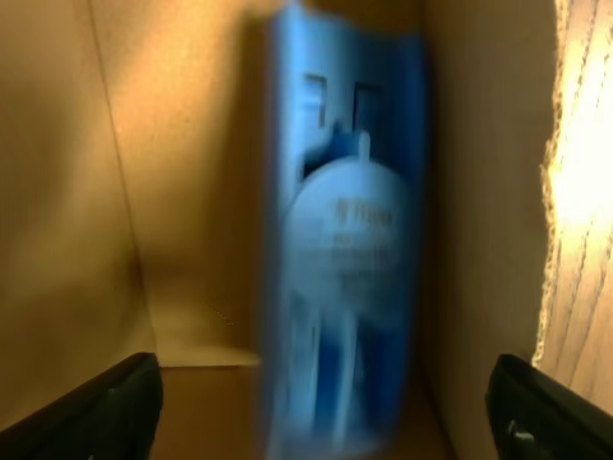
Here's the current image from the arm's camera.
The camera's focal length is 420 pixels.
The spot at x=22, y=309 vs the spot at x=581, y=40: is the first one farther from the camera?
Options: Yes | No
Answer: No
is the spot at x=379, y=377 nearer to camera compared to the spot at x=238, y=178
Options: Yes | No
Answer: Yes
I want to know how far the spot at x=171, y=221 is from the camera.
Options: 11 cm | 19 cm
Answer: 19 cm
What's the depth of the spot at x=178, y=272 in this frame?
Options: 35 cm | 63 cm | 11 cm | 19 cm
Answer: 19 cm
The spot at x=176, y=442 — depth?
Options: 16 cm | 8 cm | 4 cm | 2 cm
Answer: 16 cm
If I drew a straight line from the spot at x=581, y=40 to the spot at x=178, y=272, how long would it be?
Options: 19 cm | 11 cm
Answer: 19 cm
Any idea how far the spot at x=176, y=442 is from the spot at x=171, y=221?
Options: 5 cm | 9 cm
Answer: 9 cm
